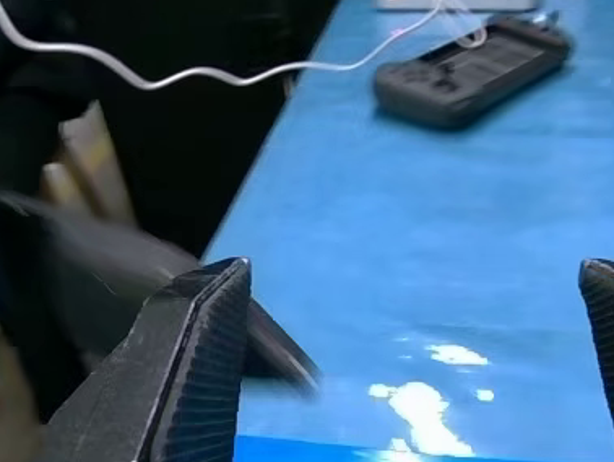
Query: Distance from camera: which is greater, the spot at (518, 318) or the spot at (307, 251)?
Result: The spot at (307, 251) is the more distant one.
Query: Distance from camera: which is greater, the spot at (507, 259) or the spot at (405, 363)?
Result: The spot at (507, 259) is the more distant one.
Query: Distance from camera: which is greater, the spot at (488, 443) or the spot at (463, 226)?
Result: The spot at (463, 226) is the more distant one.
